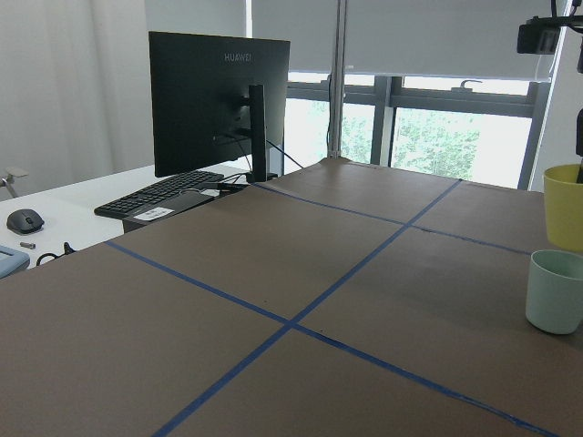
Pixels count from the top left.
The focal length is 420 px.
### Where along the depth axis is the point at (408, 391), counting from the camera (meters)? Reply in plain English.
The point at (408, 391) appears at a camera distance of 0.425 m.

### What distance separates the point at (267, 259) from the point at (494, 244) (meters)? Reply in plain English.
The actual distance between the point at (267, 259) and the point at (494, 244) is close to 0.405 m.

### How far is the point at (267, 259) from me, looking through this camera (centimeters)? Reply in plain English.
From the lens, the point at (267, 259) is about 68.4 cm away.

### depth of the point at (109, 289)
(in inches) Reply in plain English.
The depth of the point at (109, 289) is 23.4 in.

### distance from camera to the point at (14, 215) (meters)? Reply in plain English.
Looking through the camera, the point at (14, 215) is about 1.018 m away.

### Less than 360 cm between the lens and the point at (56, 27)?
Yes.

